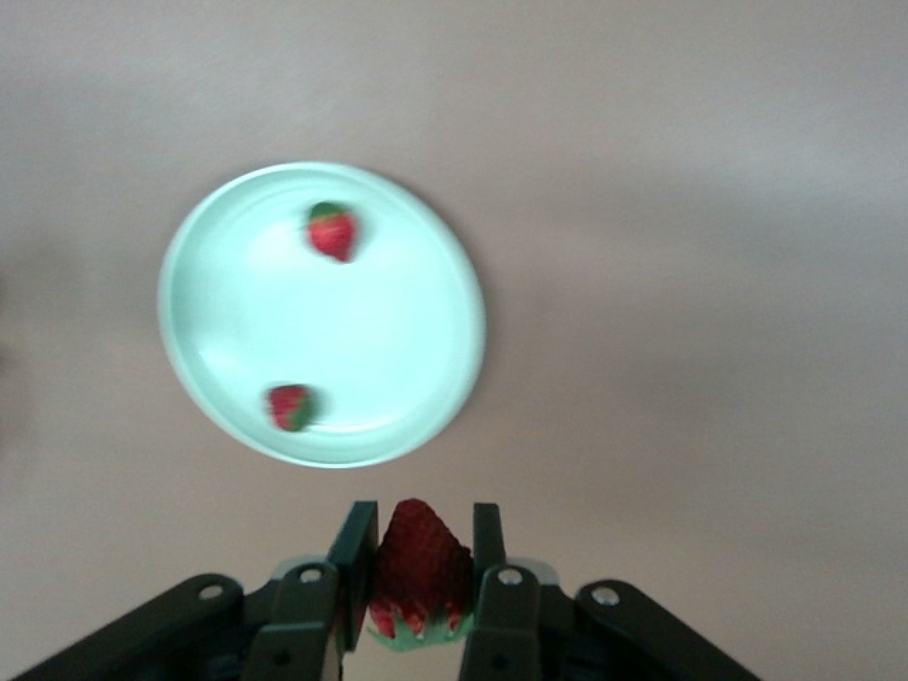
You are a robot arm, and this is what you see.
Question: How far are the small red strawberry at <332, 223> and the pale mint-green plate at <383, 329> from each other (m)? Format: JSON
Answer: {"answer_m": 0.078}

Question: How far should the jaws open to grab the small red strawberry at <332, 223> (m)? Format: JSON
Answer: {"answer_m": 0.029}

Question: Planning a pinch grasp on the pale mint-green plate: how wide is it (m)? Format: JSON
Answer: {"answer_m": 0.204}

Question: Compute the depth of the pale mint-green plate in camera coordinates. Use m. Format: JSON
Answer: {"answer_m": 0.362}

